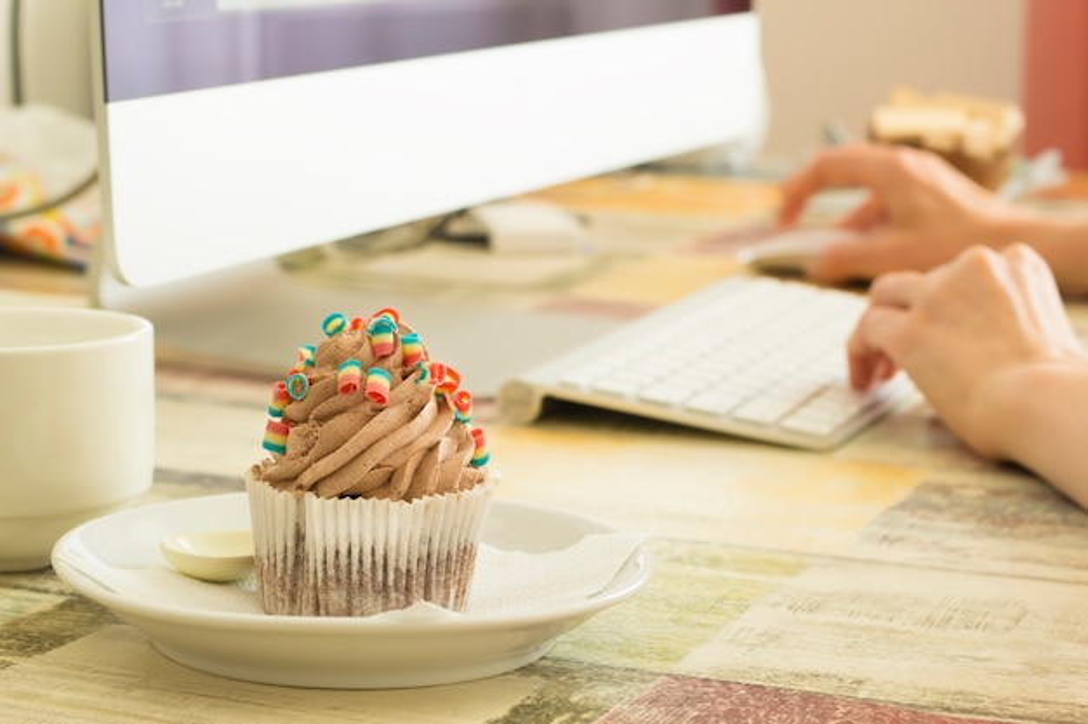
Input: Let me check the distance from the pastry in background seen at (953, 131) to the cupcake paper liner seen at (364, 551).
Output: 36.8 inches
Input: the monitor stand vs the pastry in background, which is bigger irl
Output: the monitor stand
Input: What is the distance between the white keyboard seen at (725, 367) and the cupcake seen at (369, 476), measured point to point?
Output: 14.5 inches
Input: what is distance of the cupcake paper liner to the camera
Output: 31.5 inches
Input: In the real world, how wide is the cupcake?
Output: 2.7 inches
